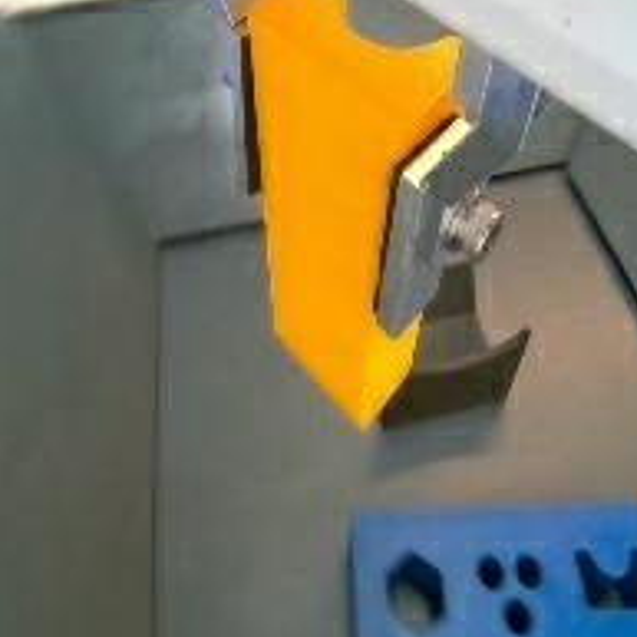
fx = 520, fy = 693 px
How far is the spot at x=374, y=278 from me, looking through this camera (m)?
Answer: 0.135
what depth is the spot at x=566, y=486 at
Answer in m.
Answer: 0.446
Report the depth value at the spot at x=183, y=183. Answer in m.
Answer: 0.583
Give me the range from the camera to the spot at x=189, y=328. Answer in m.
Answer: 0.534
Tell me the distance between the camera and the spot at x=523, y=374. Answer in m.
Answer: 0.503
